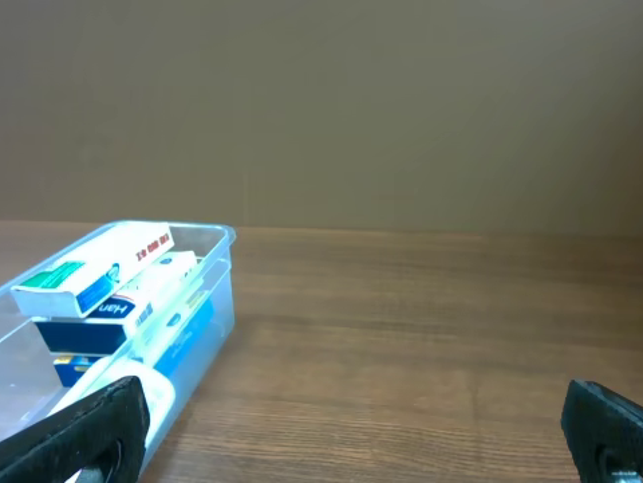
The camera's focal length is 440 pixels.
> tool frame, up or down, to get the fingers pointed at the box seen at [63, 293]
down
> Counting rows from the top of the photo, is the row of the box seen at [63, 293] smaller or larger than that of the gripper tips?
smaller
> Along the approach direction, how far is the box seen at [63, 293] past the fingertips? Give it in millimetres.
~181 millimetres
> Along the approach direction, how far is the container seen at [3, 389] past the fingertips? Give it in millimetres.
~159 millimetres
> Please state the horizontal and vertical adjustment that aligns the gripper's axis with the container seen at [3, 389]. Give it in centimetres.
left by 25.8 centimetres, down by 15.2 centimetres
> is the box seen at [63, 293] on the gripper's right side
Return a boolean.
false
